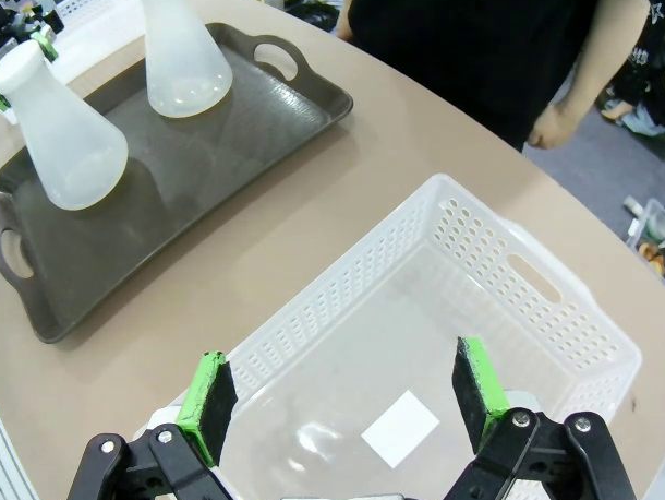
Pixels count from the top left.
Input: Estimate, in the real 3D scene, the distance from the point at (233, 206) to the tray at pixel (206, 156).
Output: Somewhere around 2.9 in.
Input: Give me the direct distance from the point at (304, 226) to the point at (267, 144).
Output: It comes to 4.2 in.
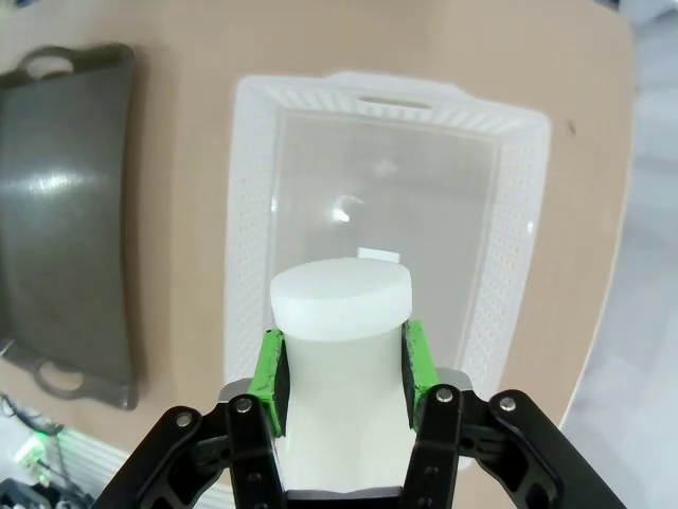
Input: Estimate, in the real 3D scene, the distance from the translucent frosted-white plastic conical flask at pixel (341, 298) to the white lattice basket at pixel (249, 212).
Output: Somewhere around 7.1 in.
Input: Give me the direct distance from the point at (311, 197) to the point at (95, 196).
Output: It comes to 9.1 in.
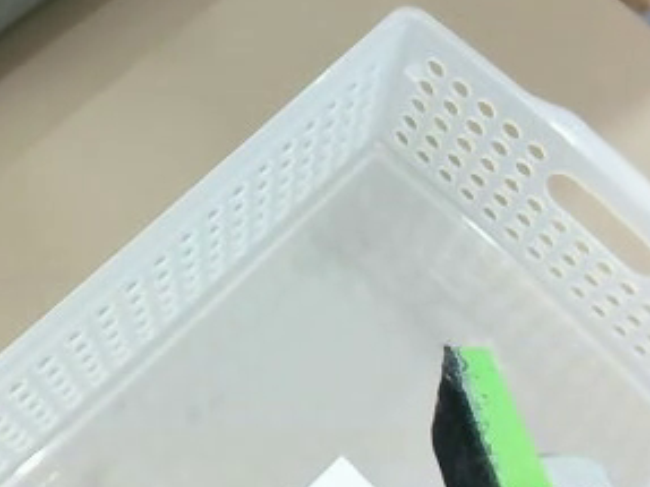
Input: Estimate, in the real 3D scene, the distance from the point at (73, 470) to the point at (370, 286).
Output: Somewhere around 5.4 in.
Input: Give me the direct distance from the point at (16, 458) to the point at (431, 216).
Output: It comes to 7.6 in.
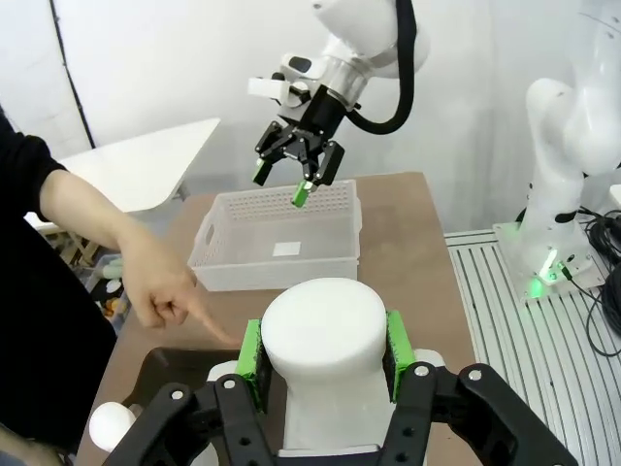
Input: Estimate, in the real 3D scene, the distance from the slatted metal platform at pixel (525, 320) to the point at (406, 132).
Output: Somewhere around 38.3 in.
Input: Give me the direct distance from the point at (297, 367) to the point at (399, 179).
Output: It comes to 27.6 in.
